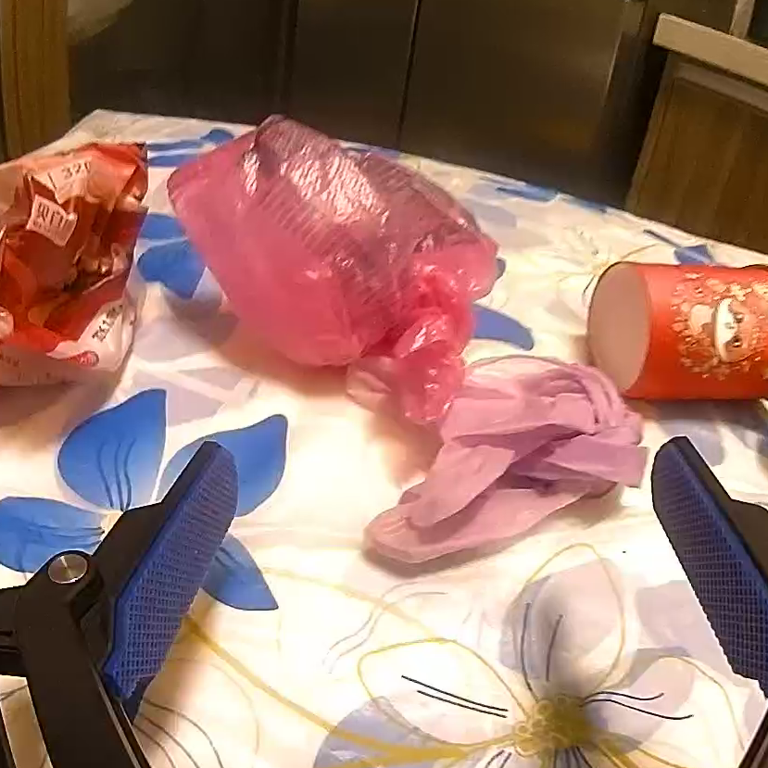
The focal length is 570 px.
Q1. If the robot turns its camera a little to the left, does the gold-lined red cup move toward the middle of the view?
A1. no

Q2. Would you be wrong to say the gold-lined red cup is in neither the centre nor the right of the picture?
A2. yes

